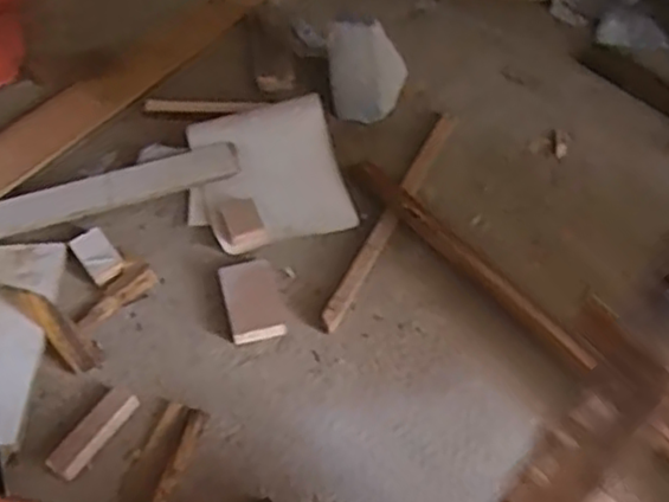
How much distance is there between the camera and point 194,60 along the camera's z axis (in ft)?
3.812

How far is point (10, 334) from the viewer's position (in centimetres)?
84.3

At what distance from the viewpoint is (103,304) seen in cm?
88.7

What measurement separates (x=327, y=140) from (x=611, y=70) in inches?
17.09

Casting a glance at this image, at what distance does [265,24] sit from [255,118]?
254 mm

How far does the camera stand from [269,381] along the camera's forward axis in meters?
0.835

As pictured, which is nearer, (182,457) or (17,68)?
(182,457)

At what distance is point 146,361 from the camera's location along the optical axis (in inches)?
33.44

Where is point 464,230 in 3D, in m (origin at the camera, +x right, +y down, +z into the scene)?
(0.157, -0.025, 0.963)

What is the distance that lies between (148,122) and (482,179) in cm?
45.3

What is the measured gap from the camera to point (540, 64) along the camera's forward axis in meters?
1.140

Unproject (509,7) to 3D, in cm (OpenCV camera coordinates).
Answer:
(26.5, -36.8, 120.9)

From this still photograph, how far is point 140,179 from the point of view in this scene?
972 mm

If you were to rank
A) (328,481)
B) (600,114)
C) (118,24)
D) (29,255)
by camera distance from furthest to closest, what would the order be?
(118,24) → (600,114) → (29,255) → (328,481)

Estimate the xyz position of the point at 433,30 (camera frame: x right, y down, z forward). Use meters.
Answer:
(0.150, -0.333, 1.201)

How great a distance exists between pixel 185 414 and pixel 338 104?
1.617 feet

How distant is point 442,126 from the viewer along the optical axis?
1.054 metres

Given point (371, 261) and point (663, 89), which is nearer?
point (371, 261)

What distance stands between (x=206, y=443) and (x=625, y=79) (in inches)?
29.77

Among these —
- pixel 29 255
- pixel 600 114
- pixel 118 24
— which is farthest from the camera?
pixel 118 24

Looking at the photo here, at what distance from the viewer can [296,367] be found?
0.842m

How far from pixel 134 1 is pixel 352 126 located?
0.443m

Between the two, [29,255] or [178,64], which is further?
[178,64]
